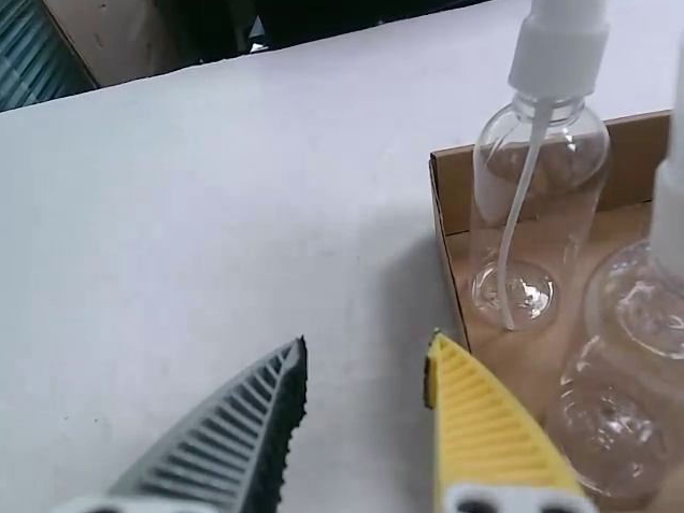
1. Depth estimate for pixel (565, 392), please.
about 0.241 metres
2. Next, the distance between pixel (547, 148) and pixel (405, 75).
about 0.307 metres
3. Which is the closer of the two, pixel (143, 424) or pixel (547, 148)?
pixel (547, 148)
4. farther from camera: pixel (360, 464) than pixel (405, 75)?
no
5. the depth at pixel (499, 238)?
about 0.221 metres
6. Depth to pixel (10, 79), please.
about 1.135 metres
